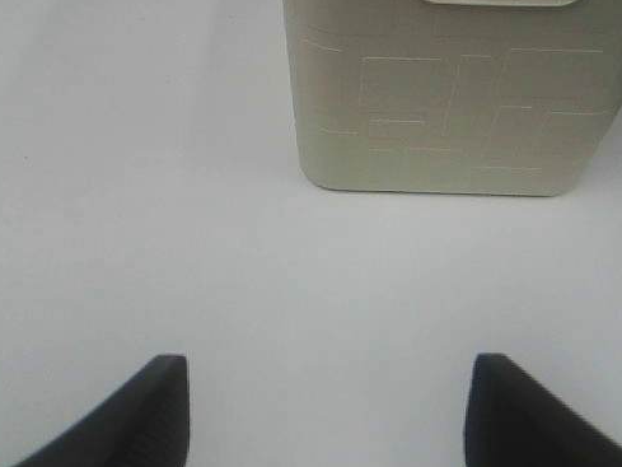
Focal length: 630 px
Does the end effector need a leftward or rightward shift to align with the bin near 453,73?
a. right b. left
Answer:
a
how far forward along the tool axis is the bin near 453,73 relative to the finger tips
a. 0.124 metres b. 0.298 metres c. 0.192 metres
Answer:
b
